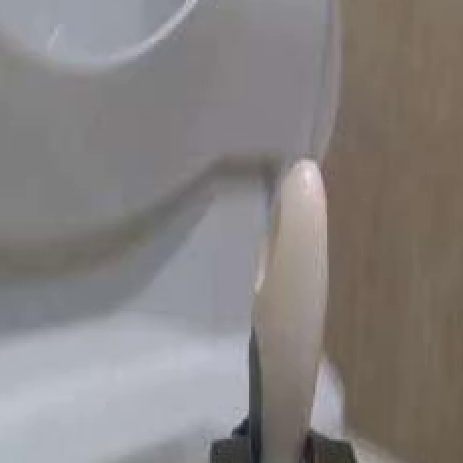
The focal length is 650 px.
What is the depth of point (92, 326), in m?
0.35
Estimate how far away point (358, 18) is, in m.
0.72
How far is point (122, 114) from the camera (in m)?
0.33
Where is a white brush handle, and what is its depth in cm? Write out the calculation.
Pixel: (292, 298)
Edge pixels: (258, 346), (322, 346)
Size in the image = 322 - 258 = 64 px
True size: about 2.1 cm
Distance from the camera = focal length * true size / size in the image = 650 * 2.1 / 64 = 21.3 cm
